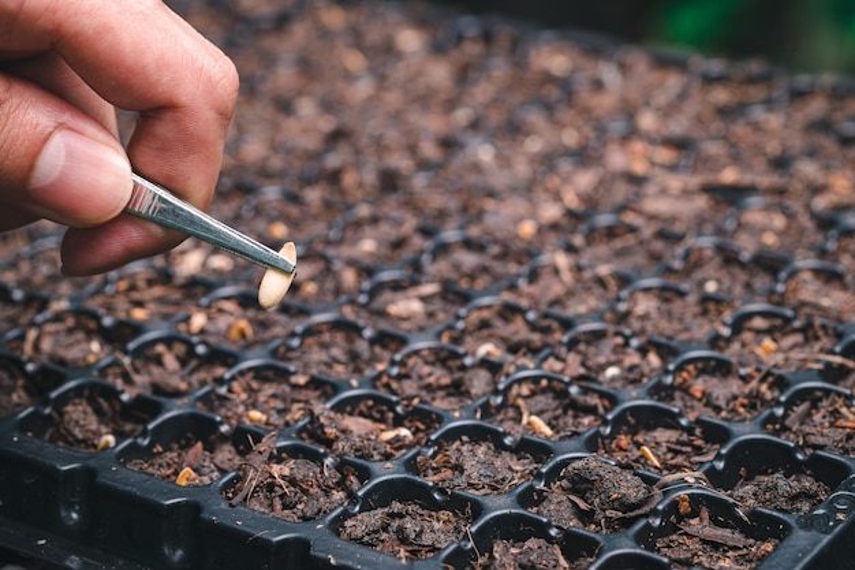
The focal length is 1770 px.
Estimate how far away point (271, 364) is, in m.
0.382
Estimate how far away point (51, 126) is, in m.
0.309
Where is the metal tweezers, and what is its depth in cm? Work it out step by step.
Pixel: (198, 224)
Edge pixels: (131, 192), (292, 269)
Size in pixels = √((292 - 131)² + (269 - 192)²) = 178 px
Real size ≈ 3.3 cm
Distance = focal length · real size / size in pixels = 1770 · 3.3 / 178 = 32.8 cm
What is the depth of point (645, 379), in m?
0.374
